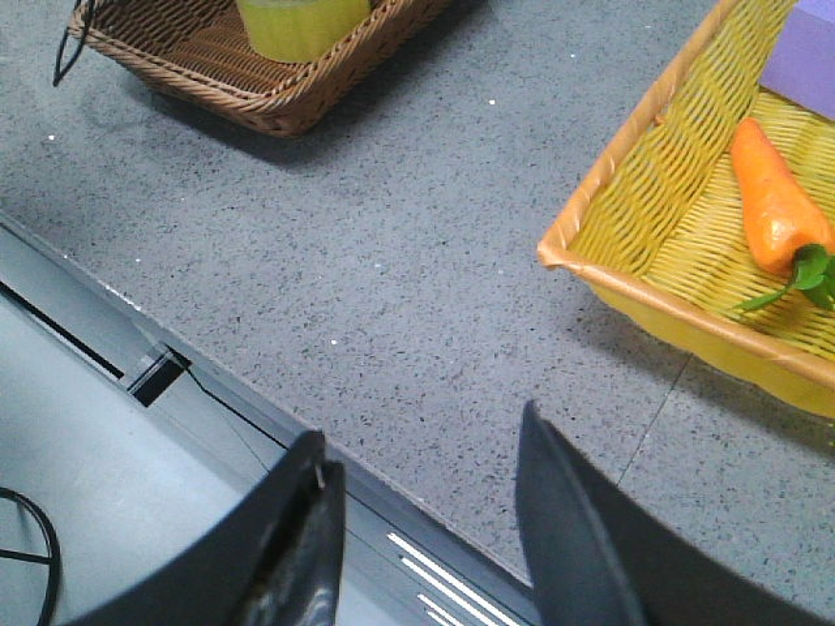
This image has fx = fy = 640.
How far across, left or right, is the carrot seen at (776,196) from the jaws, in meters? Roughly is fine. right: 0.19
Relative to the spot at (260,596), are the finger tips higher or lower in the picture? higher
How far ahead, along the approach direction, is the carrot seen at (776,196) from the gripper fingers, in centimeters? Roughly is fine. 25
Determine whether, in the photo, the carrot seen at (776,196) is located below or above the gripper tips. above
